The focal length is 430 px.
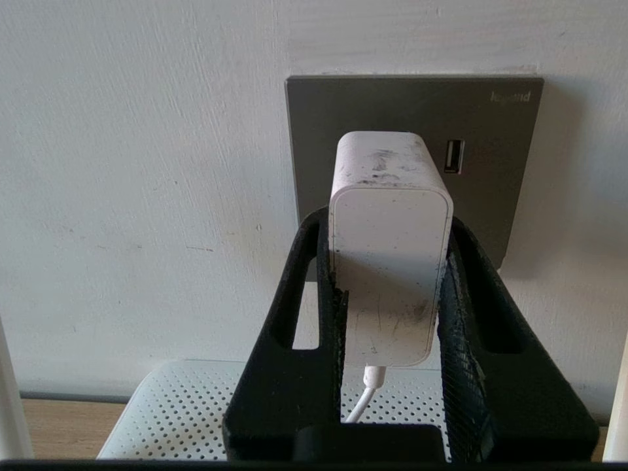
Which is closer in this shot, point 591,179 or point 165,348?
point 591,179

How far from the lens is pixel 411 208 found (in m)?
0.099

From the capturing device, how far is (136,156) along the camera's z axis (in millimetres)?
181

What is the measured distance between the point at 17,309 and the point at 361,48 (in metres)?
0.219

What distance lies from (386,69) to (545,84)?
0.057 m

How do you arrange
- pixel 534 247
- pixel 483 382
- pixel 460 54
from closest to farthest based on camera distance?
pixel 483 382 < pixel 460 54 < pixel 534 247

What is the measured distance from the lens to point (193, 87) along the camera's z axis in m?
0.164

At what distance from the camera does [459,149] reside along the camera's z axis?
0.505 ft

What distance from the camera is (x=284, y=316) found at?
90 millimetres

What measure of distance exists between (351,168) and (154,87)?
0.318 ft

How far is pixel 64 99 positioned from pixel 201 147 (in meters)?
0.055

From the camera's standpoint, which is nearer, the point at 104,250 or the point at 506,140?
the point at 506,140

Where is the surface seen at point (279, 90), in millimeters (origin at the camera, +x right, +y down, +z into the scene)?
(-12, -53, 160)

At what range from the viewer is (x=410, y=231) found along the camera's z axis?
0.102 meters

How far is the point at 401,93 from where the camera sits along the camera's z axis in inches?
5.79

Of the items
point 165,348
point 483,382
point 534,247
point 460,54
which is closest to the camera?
point 483,382

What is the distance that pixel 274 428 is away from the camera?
0.215 feet

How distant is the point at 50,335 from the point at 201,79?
0.172 metres

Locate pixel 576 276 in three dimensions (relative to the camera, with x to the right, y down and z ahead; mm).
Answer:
(119, 18, 184)

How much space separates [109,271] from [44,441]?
0.112m

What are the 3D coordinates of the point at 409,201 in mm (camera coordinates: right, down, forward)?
(22, -8, 99)

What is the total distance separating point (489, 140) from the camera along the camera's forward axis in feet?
0.497

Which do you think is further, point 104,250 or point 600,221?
point 104,250
